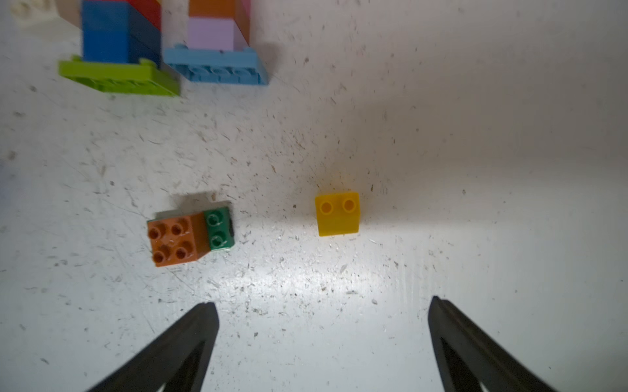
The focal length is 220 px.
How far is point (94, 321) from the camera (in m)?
0.188
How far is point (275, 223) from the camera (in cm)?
18.7
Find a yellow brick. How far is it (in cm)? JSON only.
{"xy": [337, 214], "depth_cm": 15.7}
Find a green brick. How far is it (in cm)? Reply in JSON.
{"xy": [219, 230], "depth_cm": 17.6}
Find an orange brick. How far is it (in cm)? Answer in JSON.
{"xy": [175, 239], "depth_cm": 15.7}
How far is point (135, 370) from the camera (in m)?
0.064
